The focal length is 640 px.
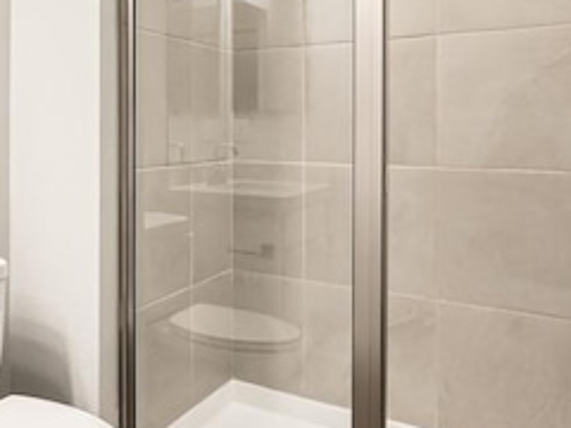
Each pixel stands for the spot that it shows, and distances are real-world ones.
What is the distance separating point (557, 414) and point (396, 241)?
0.63m

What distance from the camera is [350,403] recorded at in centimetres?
183

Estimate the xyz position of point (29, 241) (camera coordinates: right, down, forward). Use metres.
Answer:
(-0.76, 0.09, 1.84)

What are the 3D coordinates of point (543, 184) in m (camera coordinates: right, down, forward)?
(0.71, -0.11, 2.16)

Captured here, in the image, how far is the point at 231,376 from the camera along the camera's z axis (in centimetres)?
225

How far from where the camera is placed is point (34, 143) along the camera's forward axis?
1.80 metres

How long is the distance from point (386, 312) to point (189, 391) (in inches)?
30.3

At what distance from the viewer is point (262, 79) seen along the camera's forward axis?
6.67 feet

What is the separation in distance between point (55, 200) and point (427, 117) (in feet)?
3.93

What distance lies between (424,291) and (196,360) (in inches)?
30.0

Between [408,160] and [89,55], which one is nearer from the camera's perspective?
[89,55]

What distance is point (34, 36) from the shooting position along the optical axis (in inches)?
69.1

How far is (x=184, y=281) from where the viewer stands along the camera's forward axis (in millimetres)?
2093

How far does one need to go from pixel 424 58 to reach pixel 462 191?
43cm

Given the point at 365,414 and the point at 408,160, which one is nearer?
the point at 365,414

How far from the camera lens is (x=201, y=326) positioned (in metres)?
2.17

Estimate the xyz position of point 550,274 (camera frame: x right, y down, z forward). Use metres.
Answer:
(0.72, 0.15, 2.19)

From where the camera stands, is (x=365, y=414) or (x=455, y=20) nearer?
(x=365, y=414)

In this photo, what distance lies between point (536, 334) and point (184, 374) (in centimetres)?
105

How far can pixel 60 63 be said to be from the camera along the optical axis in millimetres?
1738

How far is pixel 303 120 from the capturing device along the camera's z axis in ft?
6.49
